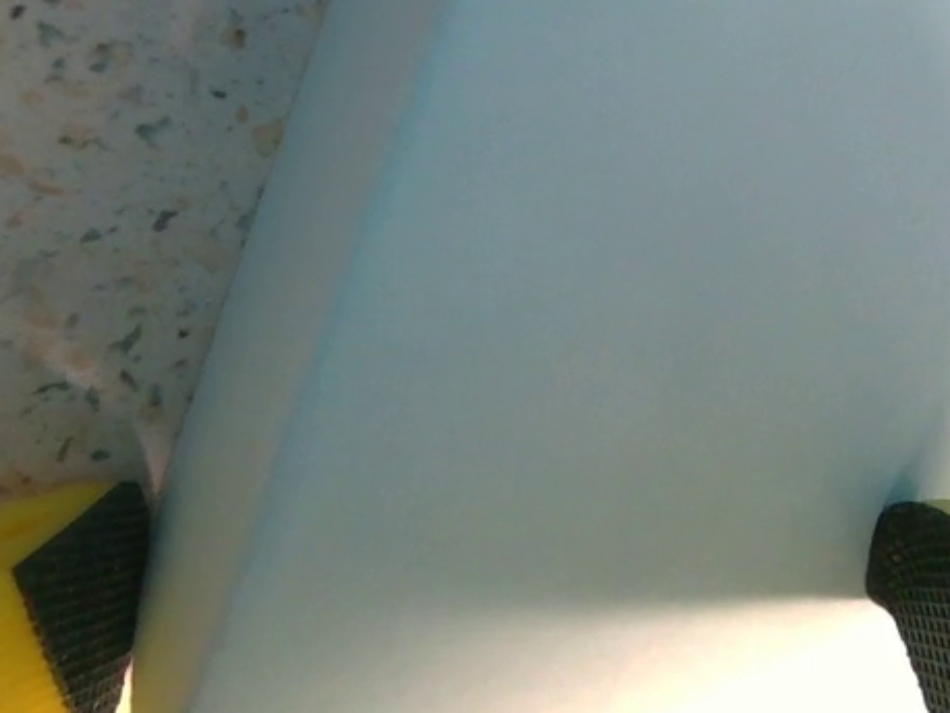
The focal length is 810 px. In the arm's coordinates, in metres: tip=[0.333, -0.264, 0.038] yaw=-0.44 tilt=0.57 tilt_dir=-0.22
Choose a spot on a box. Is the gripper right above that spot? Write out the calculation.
Box: at (681, 158)
Going straight down, the gripper lands at: (525, 535)
Error right in the picture ≈ 0.012 m
Error up in the picture ≈ 0.044 m
Picture right, in the arm's axes = (cos(yaw), sin(yaw)) = (cos(-0.44), sin(-0.44)) = (0.905, -0.426)
Picture up, in the arm's axes = (-sin(yaw), cos(yaw)) = (0.426, 0.905)
Move = error right · picture right + error up · picture up = 0.012 · (0.905, -0.426) + 0.044 · (0.426, 0.905) = (0.030, 0.035) m
Target = tip + move = (0.333, -0.264) + (0.030, 0.035) = (0.363, -0.229) m
Distance to move = √(0.030² + 0.035²) = 0.046 m
Lined up (within 0.02 m)? 0.046 ≥ 0.02, so no
